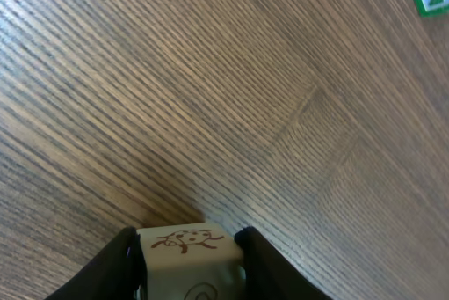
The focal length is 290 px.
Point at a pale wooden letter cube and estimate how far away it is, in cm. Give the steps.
Pixel: (193, 255)
Opposite edges: (145, 264), (242, 260)
Size in the image = √((242 − 145)² + (264 − 260)²) = 97 px
True size ≈ 2.8 cm
Depth = focal length × true size / size in the image = 290 × 2.8 / 97 = 8.4 cm
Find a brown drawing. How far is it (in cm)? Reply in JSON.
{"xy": [185, 237], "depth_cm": 9.3}
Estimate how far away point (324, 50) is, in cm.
13.2
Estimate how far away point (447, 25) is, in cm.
16.3
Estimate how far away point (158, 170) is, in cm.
10.7
